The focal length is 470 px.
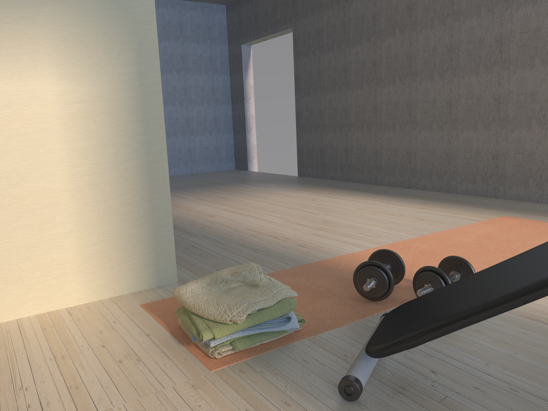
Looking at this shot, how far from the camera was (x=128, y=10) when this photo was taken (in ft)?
6.87

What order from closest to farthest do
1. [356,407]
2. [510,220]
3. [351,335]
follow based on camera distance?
[356,407] → [351,335] → [510,220]

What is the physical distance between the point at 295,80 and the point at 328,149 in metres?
1.17

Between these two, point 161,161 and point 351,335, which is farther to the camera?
point 161,161

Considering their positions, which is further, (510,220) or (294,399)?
(510,220)

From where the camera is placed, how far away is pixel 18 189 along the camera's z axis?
76.3 inches

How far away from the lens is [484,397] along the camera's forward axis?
1.29 m

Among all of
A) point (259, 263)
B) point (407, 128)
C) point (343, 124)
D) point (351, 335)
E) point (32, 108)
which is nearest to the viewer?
point (351, 335)

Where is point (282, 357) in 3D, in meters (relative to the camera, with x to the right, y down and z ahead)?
(0.03, 0.50, 1.56)

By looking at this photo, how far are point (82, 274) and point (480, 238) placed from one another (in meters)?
2.29

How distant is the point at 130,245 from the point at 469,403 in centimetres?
157

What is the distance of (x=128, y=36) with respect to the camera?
82.9 inches

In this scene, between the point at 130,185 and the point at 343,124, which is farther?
the point at 343,124

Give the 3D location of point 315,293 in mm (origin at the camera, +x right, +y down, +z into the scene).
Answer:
(186, 395, 2128)

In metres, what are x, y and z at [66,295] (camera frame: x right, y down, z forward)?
(-0.92, 0.39, 2.09)

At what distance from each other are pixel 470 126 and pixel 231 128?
4.67 meters

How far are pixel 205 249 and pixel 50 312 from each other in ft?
3.62

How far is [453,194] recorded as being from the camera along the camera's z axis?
4.67 m

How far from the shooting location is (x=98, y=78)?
2058 millimetres

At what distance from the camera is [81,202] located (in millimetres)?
2080

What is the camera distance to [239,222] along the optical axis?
3.76 meters

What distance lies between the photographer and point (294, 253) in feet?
9.18

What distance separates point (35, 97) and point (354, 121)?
14.2 feet
